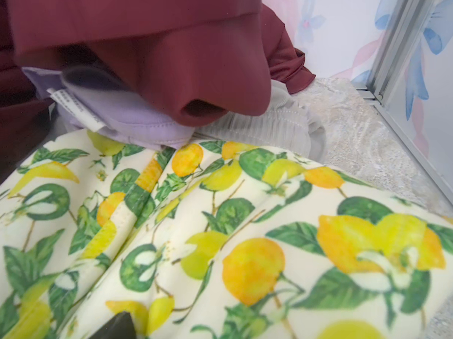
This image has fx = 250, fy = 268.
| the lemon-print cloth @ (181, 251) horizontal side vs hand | Left. |
